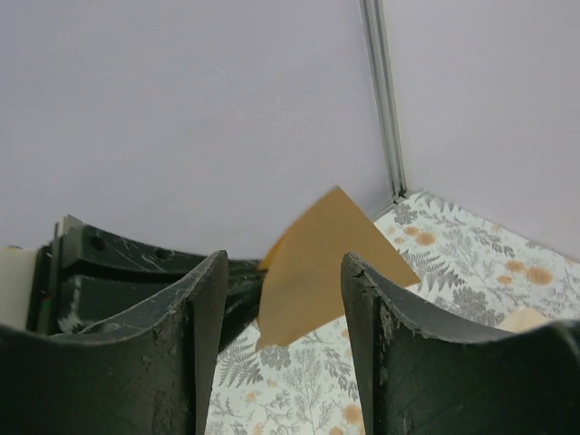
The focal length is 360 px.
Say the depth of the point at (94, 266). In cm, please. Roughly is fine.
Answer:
16 cm
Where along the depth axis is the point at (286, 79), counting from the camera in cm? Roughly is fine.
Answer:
67 cm
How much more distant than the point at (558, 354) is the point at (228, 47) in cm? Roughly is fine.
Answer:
55 cm
